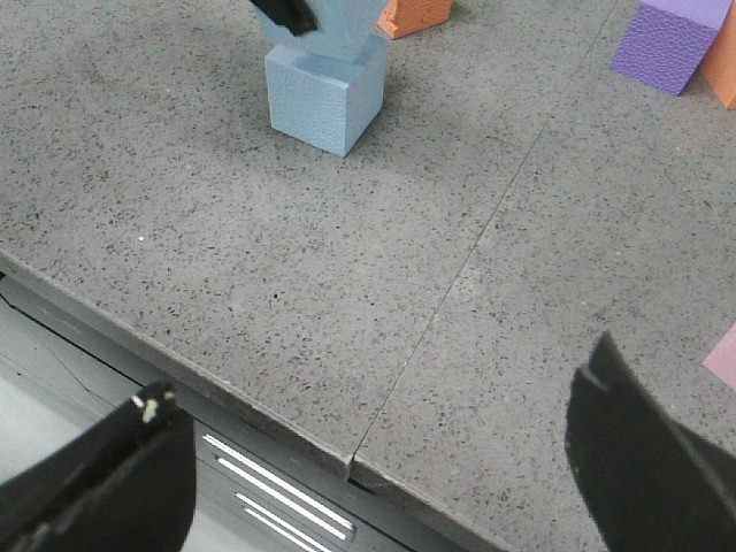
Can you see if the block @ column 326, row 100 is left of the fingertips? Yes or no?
yes
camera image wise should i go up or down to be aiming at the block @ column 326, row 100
up
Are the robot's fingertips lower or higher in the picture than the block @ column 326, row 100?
lower
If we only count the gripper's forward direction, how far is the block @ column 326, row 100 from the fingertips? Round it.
28 cm
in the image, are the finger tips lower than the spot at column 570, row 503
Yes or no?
no
